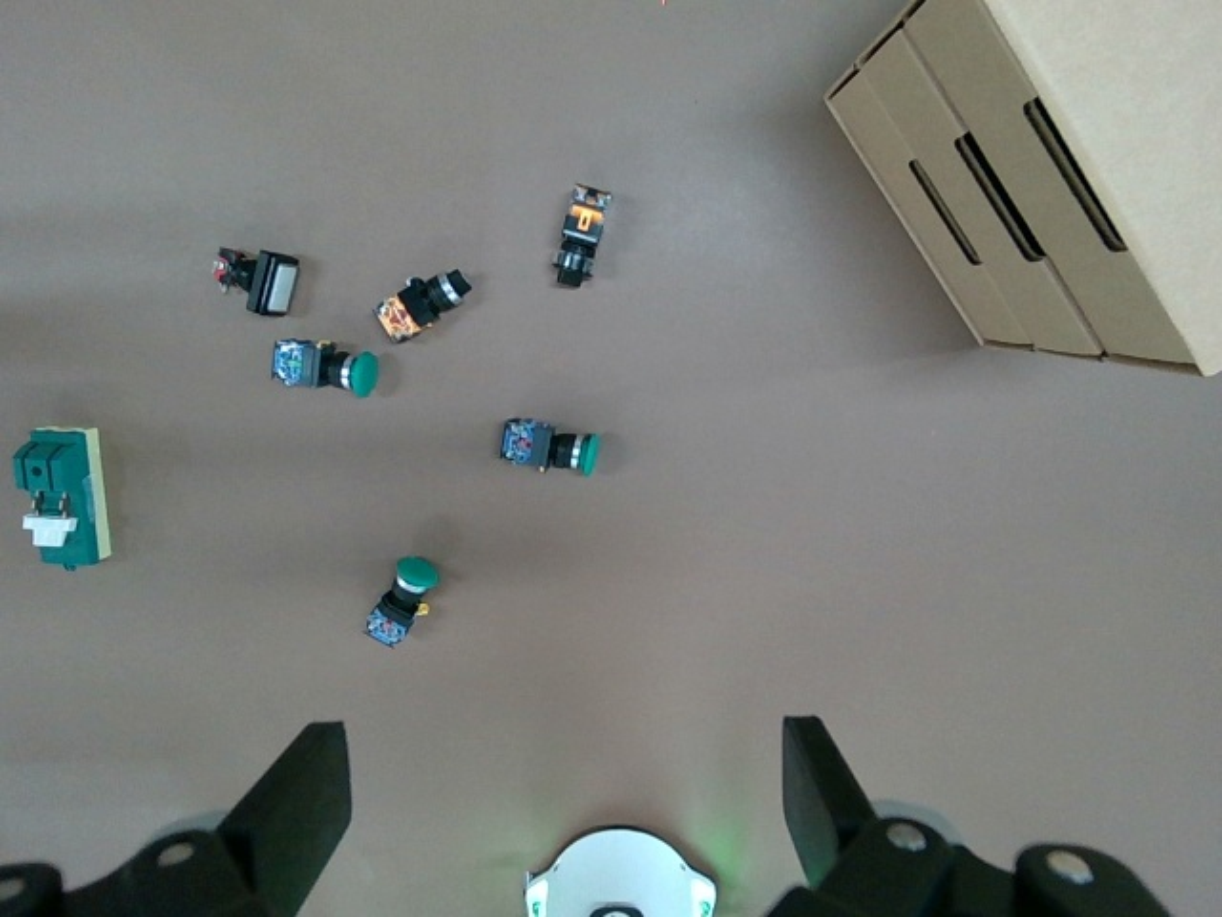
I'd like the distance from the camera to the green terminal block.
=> 61.2 centimeters
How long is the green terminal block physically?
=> 12.1 centimeters
